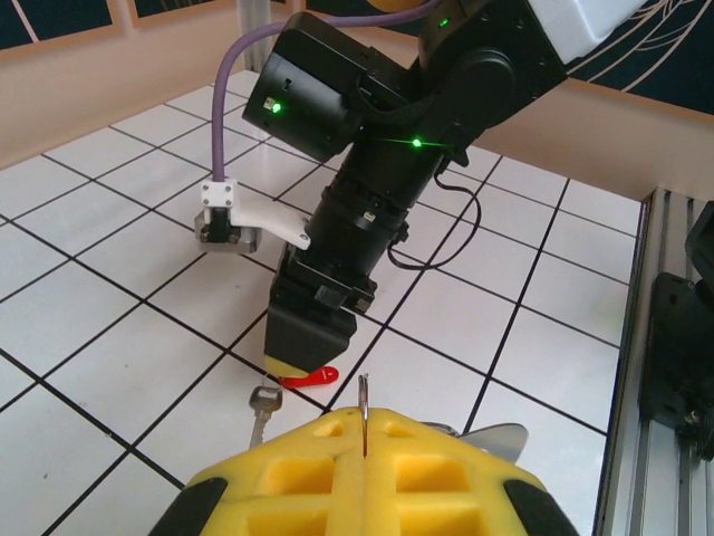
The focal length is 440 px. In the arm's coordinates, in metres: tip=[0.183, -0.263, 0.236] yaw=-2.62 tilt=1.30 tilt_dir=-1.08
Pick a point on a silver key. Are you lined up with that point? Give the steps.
Silver key: pixel (266, 399)
Going straight down, the gripper lands: below the picture
Gap right in the picture ≈ -0.051 m
Gap up in the picture ≈ 0.141 m
Picture right, in the arm's axes = (cos(yaw), sin(yaw)) = (cos(-2.62), sin(-2.62)) = (-0.867, -0.498)
Picture up, in the arm's axes = (-sin(yaw), cos(yaw)) = (0.498, -0.867)
Move = gap right × picture right + gap up × picture up = -0.051 × (-0.867, -0.498) + 0.141 × (0.498, -0.867) = (0.114, -0.097) m
Goal = tip + move = (0.183, -0.263) + (0.114, -0.097) = (0.297, -0.360) m
Length of the move = √(0.114² + (-0.097)²) = 0.150 m
Lined up (within 0.02 m)? 0.150 ≥ 0.02, so no
